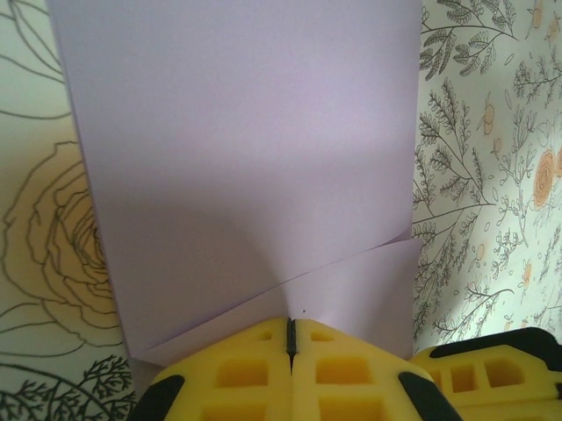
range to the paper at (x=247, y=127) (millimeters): 78
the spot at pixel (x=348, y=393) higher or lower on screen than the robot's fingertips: lower
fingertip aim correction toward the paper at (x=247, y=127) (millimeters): left: 10, then up: 55
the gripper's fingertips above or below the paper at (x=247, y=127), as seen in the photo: below
